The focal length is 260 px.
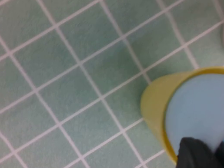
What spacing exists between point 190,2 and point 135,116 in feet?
0.419

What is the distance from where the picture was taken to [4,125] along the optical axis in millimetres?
261

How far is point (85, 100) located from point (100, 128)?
0.033 m

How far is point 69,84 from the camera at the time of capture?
10.57 inches

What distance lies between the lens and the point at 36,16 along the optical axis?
0.857 feet

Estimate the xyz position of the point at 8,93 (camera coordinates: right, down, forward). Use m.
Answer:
(-0.103, 0.009, 0.263)

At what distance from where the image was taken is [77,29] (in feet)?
0.872

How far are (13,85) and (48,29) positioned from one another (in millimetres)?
66

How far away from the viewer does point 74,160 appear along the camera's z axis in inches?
10.53

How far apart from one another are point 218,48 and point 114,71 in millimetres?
107

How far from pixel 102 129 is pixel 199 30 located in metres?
0.140

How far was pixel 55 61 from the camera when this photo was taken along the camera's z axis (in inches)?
10.47

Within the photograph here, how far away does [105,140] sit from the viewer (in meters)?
0.269

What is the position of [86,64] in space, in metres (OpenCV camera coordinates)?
(-0.027, -0.020, 0.269)

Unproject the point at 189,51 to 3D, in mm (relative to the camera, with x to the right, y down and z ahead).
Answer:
(78, -33, 273)

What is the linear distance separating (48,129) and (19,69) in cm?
6.6

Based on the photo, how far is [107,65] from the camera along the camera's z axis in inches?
10.70

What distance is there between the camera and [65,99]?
26.8cm
